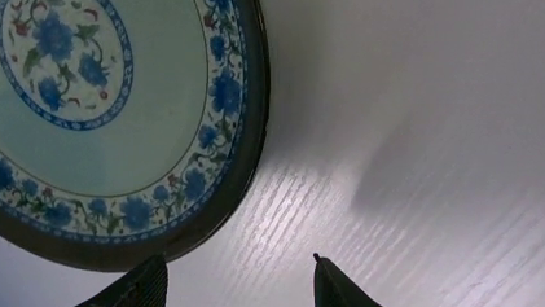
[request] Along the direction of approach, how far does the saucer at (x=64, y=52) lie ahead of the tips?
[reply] ~6.3 cm
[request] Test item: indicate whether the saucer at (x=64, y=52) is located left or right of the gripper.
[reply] left
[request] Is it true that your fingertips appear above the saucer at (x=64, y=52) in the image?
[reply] no
